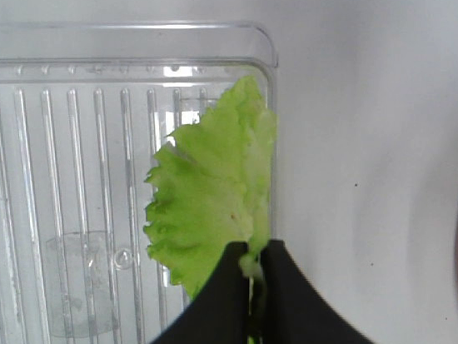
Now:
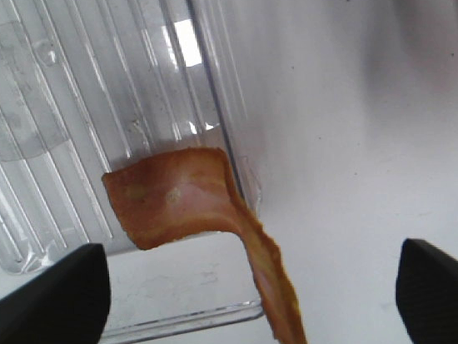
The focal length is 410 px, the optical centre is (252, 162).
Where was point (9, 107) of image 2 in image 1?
[76, 294]
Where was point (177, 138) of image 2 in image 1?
hidden
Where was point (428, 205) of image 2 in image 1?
out of view
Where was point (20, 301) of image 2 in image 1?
on the gripper
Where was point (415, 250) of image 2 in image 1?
on the gripper
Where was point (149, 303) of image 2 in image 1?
out of view
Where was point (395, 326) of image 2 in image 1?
out of view
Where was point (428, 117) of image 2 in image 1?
out of view
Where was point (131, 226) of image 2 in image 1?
out of view
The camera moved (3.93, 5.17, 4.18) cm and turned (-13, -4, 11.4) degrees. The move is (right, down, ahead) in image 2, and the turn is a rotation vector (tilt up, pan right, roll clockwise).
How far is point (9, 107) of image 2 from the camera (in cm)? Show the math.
Same point in image 1: (76, 294)
Lens distortion: small
Without the rotation = (76, 294) rotated by (13, 4, -11.4) degrees = (135, 222)
Shift in x = 135 − 9 = 126 px
Pixels from centre = 135 − 252 = -117 px
Depth = (focal length × move right − pixels from centre × move ahead) ÷ shift = (410 × 3.93 − (-117) × 4.18) ÷ 126 = (1611.3 − (-489.06)) ÷ 126 = 2100.36 ÷ 126 = 16.7 cm
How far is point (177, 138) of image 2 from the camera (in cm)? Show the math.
Same point in image 1: hidden, so can't triangulate
Estimated depth ≈ 17.3 cm
